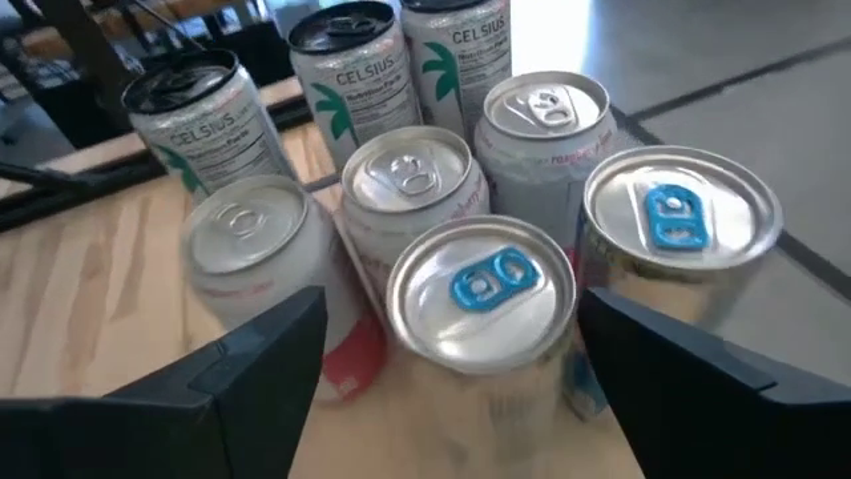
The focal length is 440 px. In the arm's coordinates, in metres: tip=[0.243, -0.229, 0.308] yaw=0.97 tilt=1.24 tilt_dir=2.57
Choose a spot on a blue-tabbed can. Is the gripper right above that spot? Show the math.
Blue-tabbed can: at (486, 300)
Where the gripper would land: (465, 339)
Error right in the picture ≈ 0.007 m
Error up in the picture ≈ 0.011 m
Picture right, in the arm's axes = (cos(yaw), sin(yaw)) = (cos(0.97), sin(0.97)) = (0.565, 0.825)
Picture up, in the arm's axes = (-sin(yaw), cos(yaw)) = (-0.825, 0.565)
Move = error right · picture right + error up · picture up = 0.007 · (0.565, 0.825) + 0.011 · (-0.825, 0.565) = (-0.005, 0.012) m
Target = tip + move = (0.243, -0.229) + (-0.005, 0.012) = (0.238, -0.217) m
Distance to move = √((-0.005)² + 0.012²) = 0.013 m
Lined up (within 0.02 m)? 0.013 < 0.02, so yes
